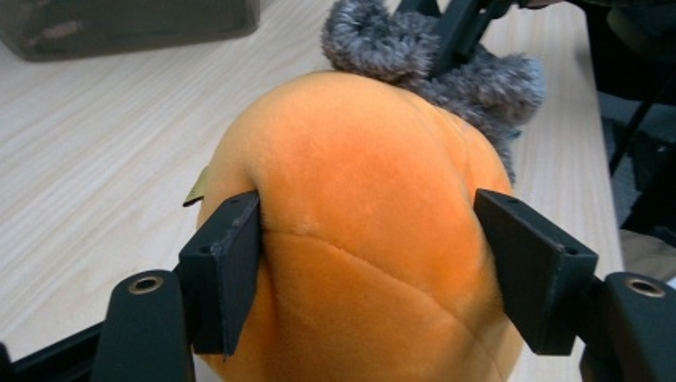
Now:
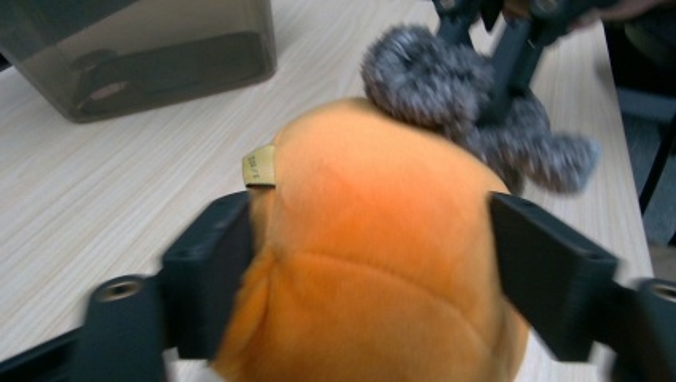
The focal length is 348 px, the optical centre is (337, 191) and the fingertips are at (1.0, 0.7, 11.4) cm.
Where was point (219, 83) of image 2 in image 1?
[196, 33]
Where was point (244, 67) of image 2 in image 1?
[224, 18]
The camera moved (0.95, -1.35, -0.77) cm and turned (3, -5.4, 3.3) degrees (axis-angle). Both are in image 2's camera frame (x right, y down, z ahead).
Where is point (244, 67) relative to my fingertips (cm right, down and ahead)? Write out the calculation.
Same point in image 1: (224, 18)
Lens distortion: small, but the point shifts too little to triangulate reliably
Depth by eye ≈ 31.4 cm
Right of the camera ≈ -8.5 cm
Down from the camera ≈ -11.3 cm
Offset = (right, down, depth) - fingertips = (-8.5, -11.3, 31.4) - (1.0, 0.7, 11.4) = (-9.5, -12.0, 20.0) cm
Between the fingers? no
